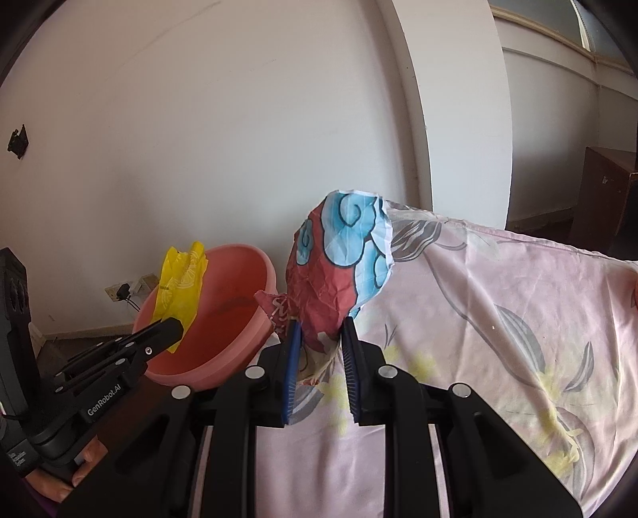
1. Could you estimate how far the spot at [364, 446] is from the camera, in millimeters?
141 millimeters
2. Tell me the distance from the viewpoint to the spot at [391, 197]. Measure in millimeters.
676 millimeters
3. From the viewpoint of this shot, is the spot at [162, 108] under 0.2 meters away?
No
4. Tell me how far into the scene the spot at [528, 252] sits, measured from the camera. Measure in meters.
0.214 meters
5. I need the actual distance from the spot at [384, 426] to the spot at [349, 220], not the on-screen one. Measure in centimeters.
15.1 centimeters
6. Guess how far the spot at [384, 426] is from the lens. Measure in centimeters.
15.0 centimeters
